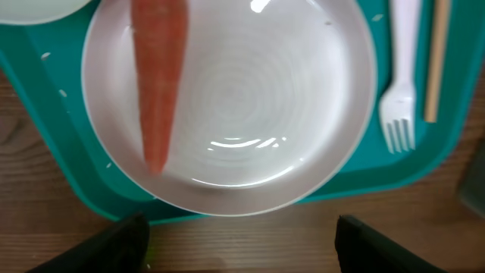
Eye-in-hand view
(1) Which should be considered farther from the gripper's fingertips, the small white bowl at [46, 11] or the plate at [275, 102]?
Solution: small white bowl
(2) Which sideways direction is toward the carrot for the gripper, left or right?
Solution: left
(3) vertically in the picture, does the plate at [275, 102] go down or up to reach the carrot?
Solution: up
